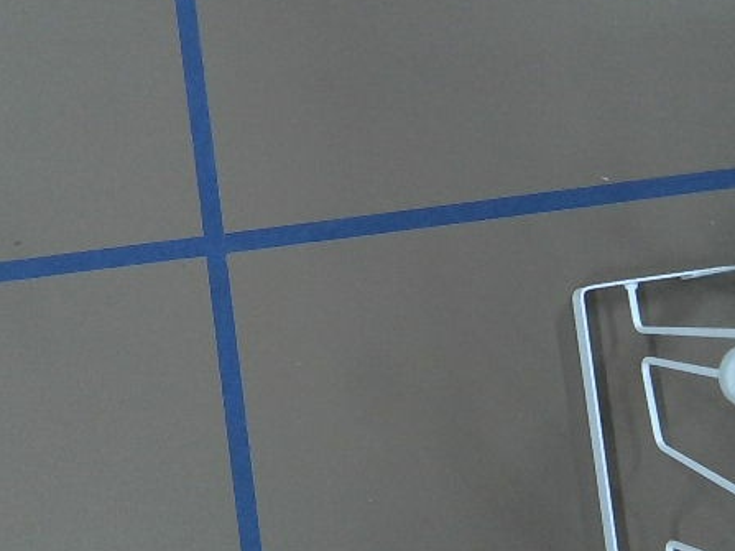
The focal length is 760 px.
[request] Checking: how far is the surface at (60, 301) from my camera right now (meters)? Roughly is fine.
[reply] ~0.39 meters
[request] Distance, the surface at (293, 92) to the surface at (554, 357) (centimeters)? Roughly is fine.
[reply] ~19 centimeters
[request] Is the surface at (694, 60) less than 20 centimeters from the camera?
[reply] nope
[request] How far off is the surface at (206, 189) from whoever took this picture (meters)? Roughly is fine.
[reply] ~0.39 meters
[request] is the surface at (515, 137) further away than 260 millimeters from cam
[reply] yep
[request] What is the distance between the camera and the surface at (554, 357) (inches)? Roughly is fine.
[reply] ~15 inches
